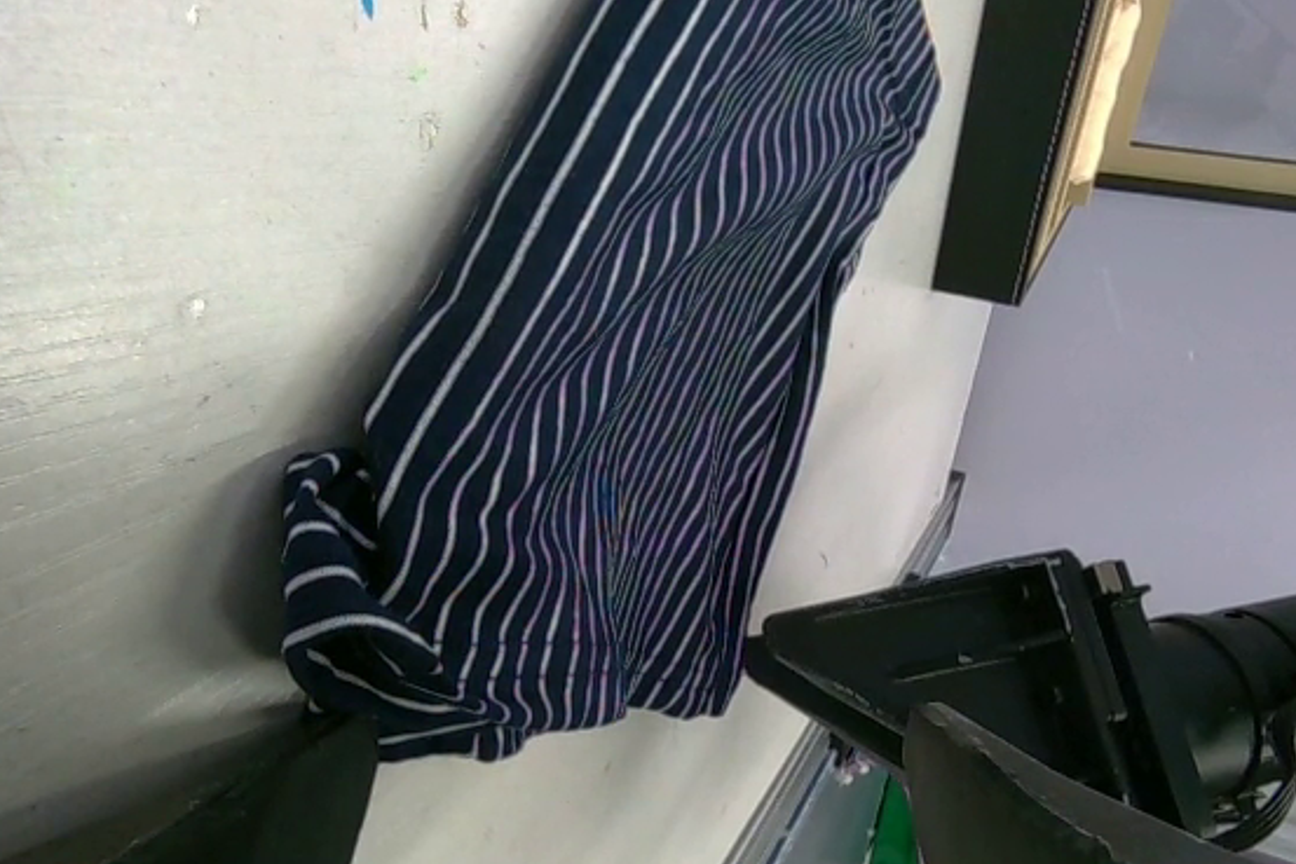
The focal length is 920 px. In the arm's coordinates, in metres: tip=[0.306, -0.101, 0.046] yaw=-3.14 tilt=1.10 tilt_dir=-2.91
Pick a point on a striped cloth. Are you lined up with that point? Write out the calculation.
Striped cloth: pixel (535, 556)
Going straight down, the gripper lands at: (531, 674)
Gap right in the picture ≈ 0.010 m
Gap up in the picture ≈ 0.018 m
Picture right, in the arm's axes = (cos(yaw), sin(yaw)) = (cos(-3.14), sin(-3.14)) = (-1.000, -0.002)
Picture up, in the arm's axes = (-sin(yaw), cos(yaw)) = (0.002, -1.000)
Move = gap right · picture right + gap up · picture up = 0.010 · (-1.000, -0.002) + 0.018 · (0.002, -1.000) = (-0.010, -0.018) m
New position = tip + move = (0.306, -0.101) + (-0.010, -0.018) = (0.296, -0.119) m
Distance to move = √((-0.010)² + (-0.018)²) = 0.021 m
Lined up (within 0.02 m)? 0.021 ≥ 0.02, so no
